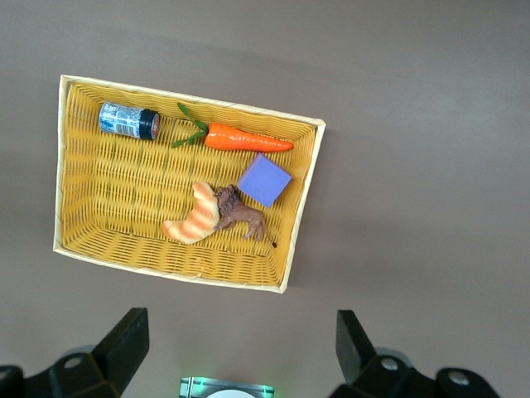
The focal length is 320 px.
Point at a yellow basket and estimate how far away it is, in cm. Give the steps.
Location: (62, 166)
Edge pixels: (57, 165), (303, 209)
Span in the image = sqrt((303 - 57)**2 + (209 - 165)**2) = 250 px
Physical span ~ 38.4 cm
Depth = focal length * physical span / span in the image = 320 * 38.4 / 250 = 49.2 cm
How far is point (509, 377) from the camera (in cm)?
66.9
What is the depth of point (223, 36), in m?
0.51
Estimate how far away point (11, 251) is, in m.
0.58
